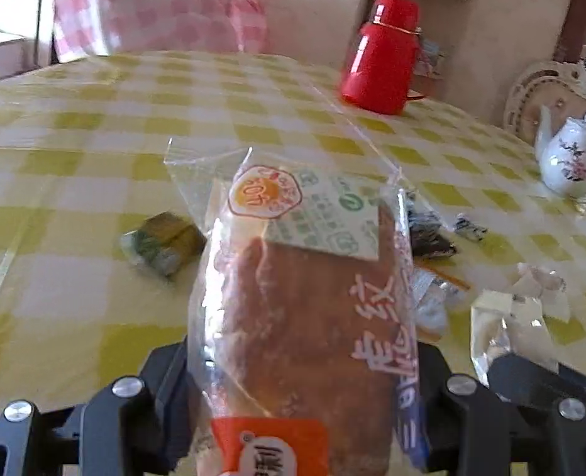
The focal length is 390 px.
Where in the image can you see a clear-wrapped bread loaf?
(305, 326)

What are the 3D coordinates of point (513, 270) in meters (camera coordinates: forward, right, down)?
(0.347, 0.223, 0.036)

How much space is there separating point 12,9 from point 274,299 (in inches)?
140.44

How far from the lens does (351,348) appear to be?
8.3 centimetres

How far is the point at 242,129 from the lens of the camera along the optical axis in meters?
0.480

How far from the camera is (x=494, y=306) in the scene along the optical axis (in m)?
0.166

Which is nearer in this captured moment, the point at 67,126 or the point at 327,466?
the point at 327,466

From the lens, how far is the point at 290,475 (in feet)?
0.214

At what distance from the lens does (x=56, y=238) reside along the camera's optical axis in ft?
0.791

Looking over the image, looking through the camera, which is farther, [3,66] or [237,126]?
[3,66]

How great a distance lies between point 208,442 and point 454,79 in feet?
5.328

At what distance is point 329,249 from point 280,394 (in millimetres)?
38

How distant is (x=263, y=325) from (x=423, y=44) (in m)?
1.492

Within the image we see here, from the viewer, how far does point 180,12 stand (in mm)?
1046

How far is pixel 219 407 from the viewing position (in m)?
0.074

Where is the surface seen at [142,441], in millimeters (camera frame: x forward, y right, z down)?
(67, -31, 42)

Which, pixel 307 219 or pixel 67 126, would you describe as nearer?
pixel 307 219

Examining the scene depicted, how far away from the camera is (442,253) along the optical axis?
1.033 feet
